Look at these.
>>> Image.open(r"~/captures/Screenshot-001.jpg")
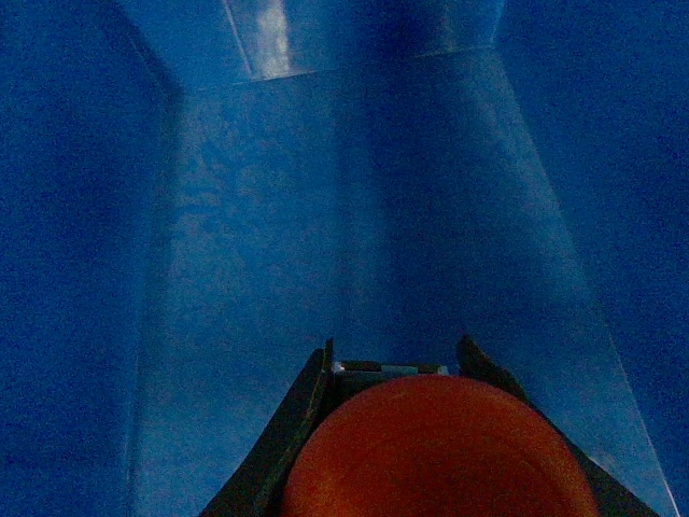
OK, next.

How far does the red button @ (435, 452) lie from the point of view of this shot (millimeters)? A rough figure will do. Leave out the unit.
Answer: 59
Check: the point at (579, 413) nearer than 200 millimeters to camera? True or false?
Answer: false
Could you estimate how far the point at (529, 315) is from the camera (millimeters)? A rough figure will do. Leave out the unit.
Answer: 284
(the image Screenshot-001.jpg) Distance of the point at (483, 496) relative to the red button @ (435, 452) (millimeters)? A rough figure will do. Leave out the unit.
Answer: 12
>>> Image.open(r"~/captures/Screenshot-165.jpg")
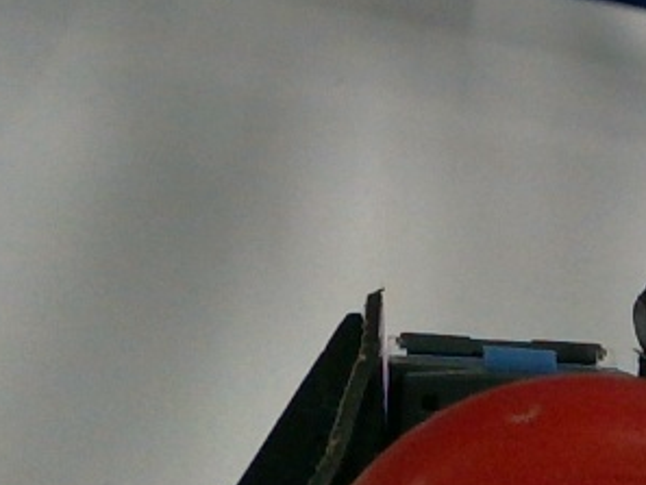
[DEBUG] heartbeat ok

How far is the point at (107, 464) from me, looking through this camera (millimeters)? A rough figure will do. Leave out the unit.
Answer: 271
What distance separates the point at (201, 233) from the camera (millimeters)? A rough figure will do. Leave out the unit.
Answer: 308
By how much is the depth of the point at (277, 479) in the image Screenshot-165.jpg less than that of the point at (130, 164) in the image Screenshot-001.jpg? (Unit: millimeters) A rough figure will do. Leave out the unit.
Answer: 254
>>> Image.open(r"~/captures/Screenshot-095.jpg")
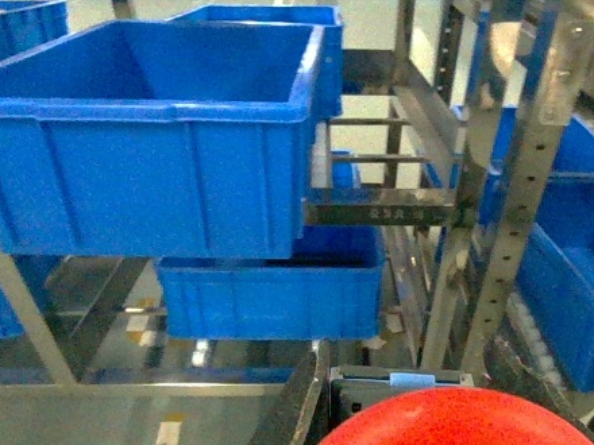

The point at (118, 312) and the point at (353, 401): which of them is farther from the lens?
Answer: point at (118, 312)
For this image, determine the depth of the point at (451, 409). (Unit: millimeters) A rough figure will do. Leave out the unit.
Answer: 64
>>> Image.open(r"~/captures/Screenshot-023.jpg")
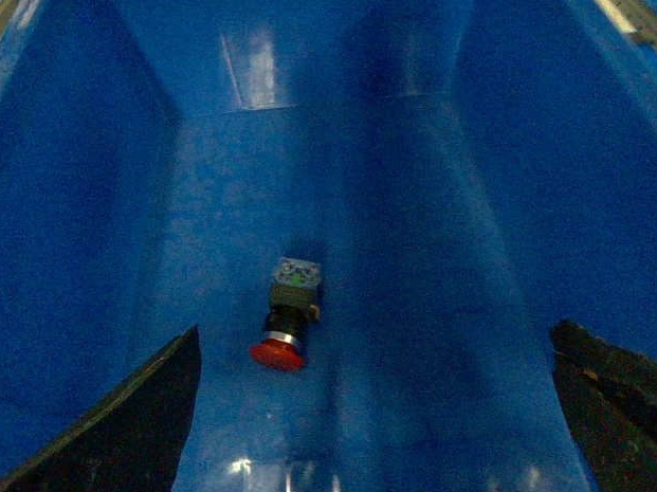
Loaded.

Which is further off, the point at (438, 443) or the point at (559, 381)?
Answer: point at (438, 443)
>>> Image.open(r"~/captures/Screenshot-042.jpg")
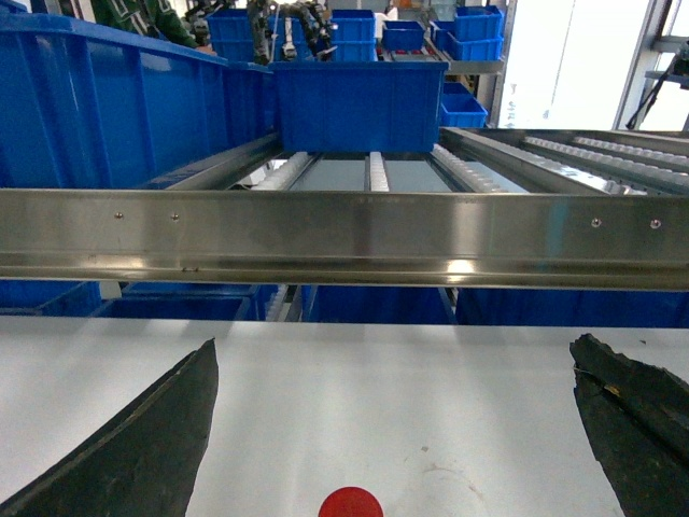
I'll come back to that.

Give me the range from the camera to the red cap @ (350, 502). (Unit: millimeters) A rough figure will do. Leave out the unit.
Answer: 229
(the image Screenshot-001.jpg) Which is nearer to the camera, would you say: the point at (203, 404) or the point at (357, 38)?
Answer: point at (203, 404)
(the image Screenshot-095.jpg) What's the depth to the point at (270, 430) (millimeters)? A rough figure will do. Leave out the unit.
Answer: 71
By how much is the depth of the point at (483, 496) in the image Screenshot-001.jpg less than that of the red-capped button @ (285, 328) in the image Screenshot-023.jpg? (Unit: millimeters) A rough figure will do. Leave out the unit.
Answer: 228
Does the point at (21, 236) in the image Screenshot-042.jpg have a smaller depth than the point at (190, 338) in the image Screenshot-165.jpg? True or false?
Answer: false
